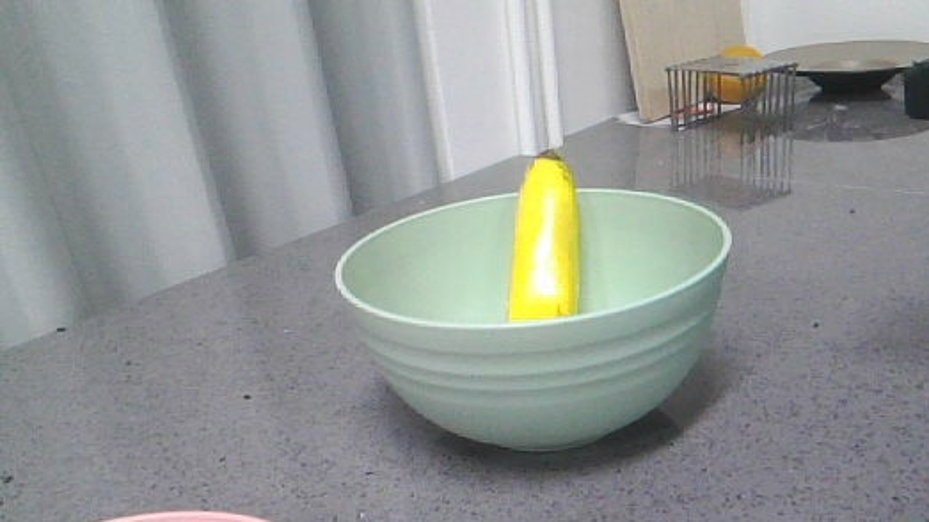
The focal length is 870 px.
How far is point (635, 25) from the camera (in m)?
1.067
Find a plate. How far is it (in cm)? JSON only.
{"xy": [842, 66], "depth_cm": 115.3}
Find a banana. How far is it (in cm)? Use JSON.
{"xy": [546, 231], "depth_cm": 48.5}
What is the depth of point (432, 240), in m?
0.499
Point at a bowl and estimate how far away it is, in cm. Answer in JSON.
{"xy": [558, 382], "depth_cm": 36.2}
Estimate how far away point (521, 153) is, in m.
1.015
